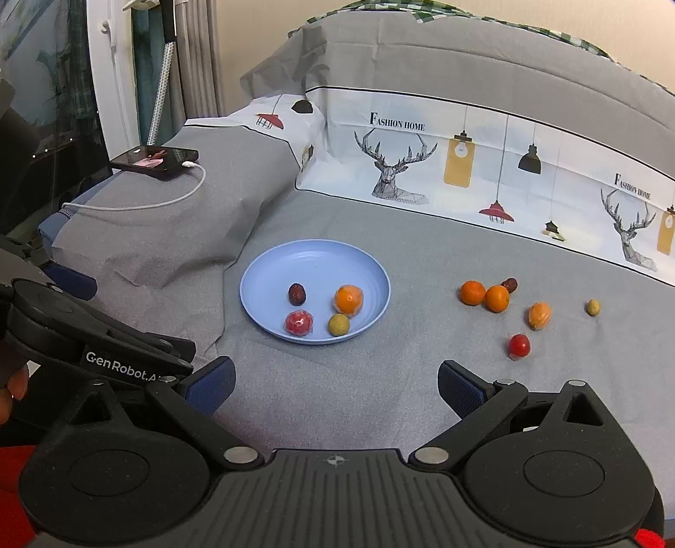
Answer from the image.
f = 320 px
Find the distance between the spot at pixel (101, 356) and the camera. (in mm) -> 100 mm
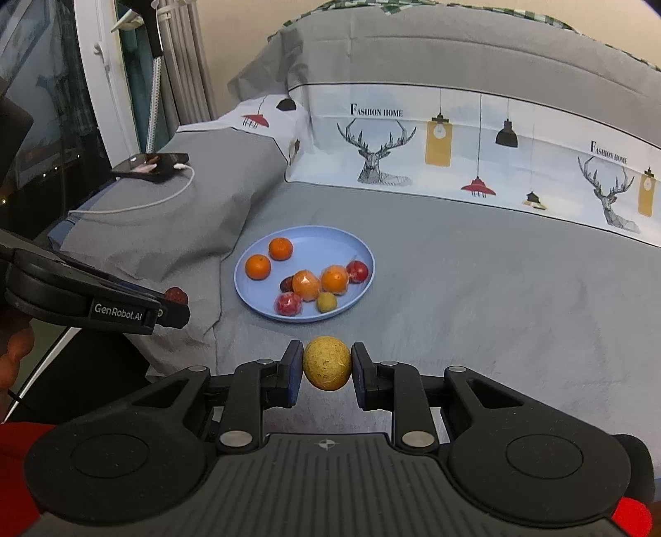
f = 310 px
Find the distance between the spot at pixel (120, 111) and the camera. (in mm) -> 813 mm
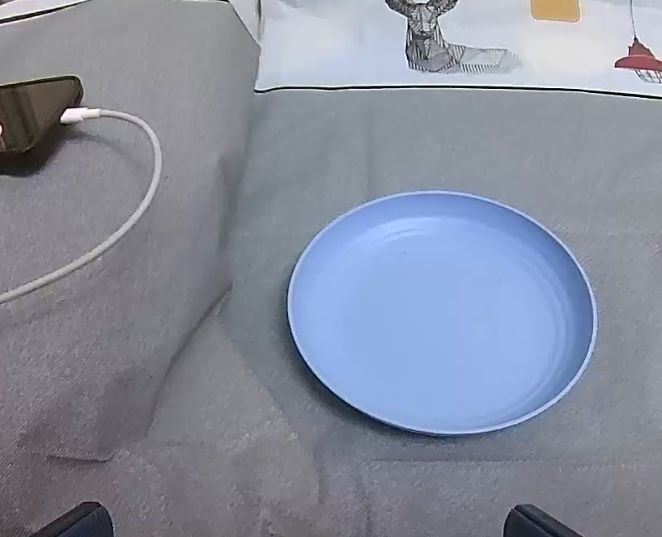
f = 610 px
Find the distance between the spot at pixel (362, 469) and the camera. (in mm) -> 320 mm
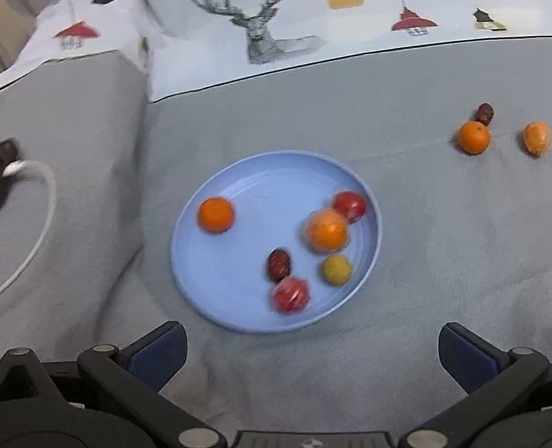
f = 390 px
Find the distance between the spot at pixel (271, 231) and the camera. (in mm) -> 377 mm
